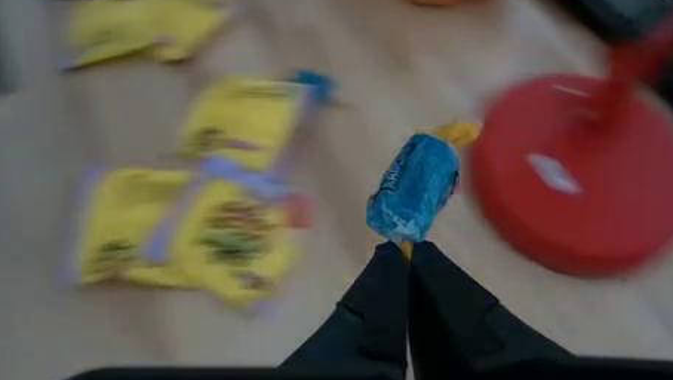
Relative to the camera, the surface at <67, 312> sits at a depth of 0.273 m.
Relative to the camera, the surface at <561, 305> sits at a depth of 0.280 m.
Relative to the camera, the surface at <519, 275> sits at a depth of 0.288 m.
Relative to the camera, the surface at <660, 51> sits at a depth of 0.245 m.
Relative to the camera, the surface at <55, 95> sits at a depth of 0.350 m.
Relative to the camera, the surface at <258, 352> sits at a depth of 0.264 m.
